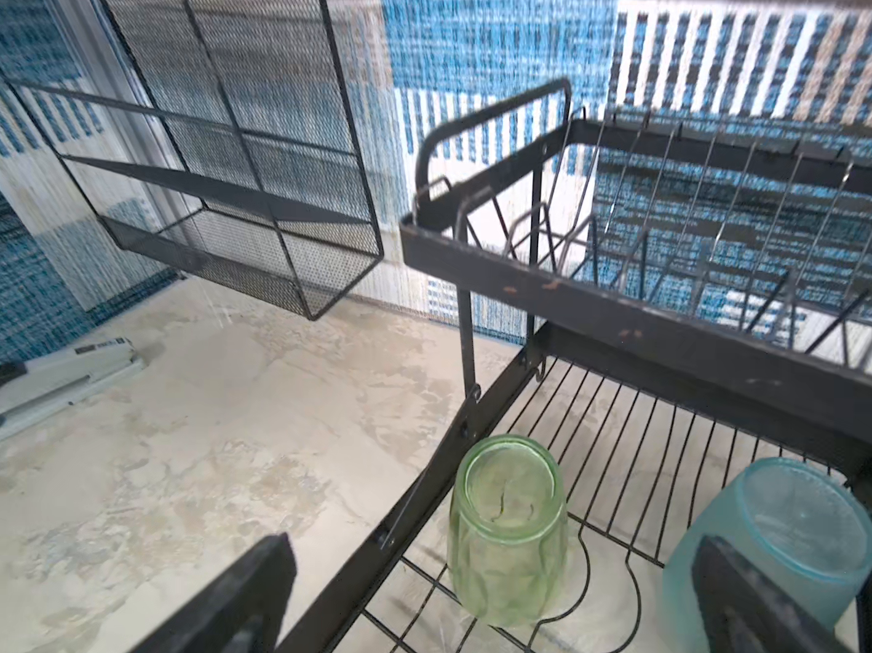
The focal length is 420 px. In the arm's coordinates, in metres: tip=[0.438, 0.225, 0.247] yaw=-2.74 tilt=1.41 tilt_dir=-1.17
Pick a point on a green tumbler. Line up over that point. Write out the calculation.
Green tumbler: pixel (507, 527)
Spot straight below the gripper: below the picture
Gap right in the picture ≈ 0.005 m
Gap up in the picture ≈ 0.077 m
Picture right, in the arm's axes = (cos(yaw), sin(yaw)) = (cos(-2.74), sin(-2.74)) = (-0.920, -0.391)
Picture up, in the arm's axes = (-sin(yaw), cos(yaw)) = (0.391, -0.920)
Move = gap right * picture right + gap up * picture up = 0.005 * (-0.920, -0.391) + 0.077 * (0.391, -0.920) = (0.026, -0.073) m
Goal = tip + move = (0.438, 0.225) + (0.026, -0.073) = (0.464, 0.152) m
Distance to move = sqrt(0.026^2 + (-0.073)^2) = 0.077 m
Lined up before moving (within 0.02 m)? 0.077 >= 0.02, so no
